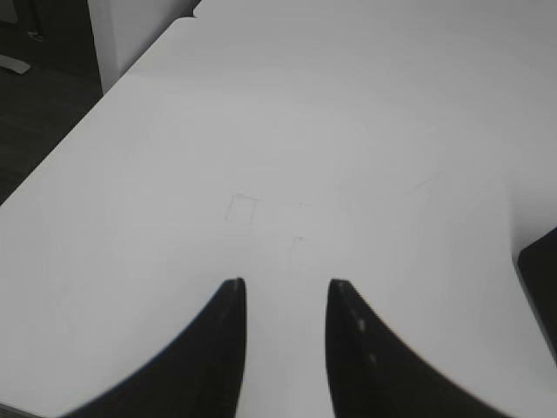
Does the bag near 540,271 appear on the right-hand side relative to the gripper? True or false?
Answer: True
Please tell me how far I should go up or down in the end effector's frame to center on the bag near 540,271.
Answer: Down 11.8 cm
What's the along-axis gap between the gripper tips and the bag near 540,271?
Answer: Roughly 22.6 cm
